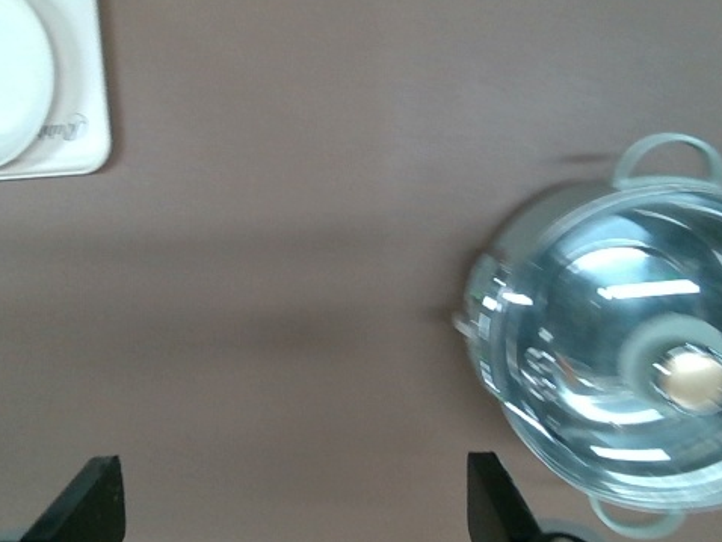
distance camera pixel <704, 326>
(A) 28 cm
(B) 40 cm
B

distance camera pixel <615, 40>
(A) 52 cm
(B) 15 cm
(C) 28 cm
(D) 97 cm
A

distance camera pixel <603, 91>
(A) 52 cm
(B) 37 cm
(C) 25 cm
A

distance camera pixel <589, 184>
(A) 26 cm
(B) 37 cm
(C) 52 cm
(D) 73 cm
C

